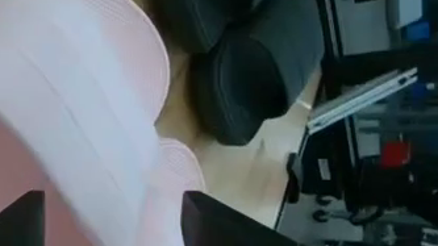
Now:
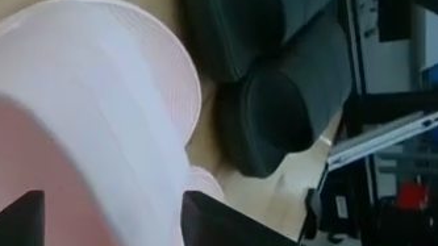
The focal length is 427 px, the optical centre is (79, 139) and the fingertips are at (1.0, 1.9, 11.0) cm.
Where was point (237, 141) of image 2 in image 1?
[212, 111]
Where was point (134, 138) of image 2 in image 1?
[96, 114]
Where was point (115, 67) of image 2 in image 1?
[71, 42]
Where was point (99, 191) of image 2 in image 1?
[60, 170]
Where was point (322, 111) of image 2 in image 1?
[297, 75]
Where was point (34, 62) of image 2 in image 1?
out of view
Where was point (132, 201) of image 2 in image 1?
[95, 182]
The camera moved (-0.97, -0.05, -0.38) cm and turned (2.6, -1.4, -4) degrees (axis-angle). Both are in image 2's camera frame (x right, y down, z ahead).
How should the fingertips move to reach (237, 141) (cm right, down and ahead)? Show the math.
Same point in image 1: (212, 111)
Lens distortion: small
Without the rotation = (212, 111) rotated by (-2.6, 1.4, 4) degrees = (224, 140)
Shift in x = 224 - 237 = -13 px
Pixels from centre = 224 - 79 = 145 px
Depth = (focal length * move right - pixels from centre * move ahead) / shift = (427 * (-0.97) - 145 * (-0.38)) / (-13) = (-414.19 - (-55.1)) / (-13) = -359.09 / (-13) = 27.6 cm
Right of the camera = (x - centre x) * depth / focal length = (237 - 79) * 27.6 / 427 = 10.2 cm
Down from the camera = (y - centre y) * depth / focal length = (141 - 139) * 27.6 / 427 = 0.1 cm
From the fingertips = (right, down, depth) - fingertips = (10.2, 0.1, 27.6) - (1.0, 1.9, 11.0) = (9.2, -1.8, 16.6) cm
Between the fingers? no
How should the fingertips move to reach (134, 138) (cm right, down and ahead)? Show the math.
Same point in image 1: (96, 114)
Lens distortion: small
Without the rotation = (96, 114) rotated by (-2.6, 1.4, 4) degrees = (107, 135)
Shift in x = 107 - 134 = -27 px
Pixels from centre = 107 - 79 = 28 px
Depth = (focal length * move right - pixels from centre * move ahead) / shift = (427 * (-0.97) - 28 * (-0.38)) / (-27) = (-414.19 - (-10.64)) / (-27) = -403.55 / (-27) = 14.9 cm
Right of the camera = (x - centre x) * depth / focal length = (134 - 79) * 14.9 / 427 = 1.9 cm
Down from the camera = (y - centre y) * depth / focal length = (138 - 139) * 14.9 / 427 = 0.0 cm
From the fingertips = (right, down, depth) - fingertips = (1.9, 0.0, 14.9) - (1.0, 1.9, 11.0) = (0.9, -1.9, 3.9) cm
Between the fingers? no
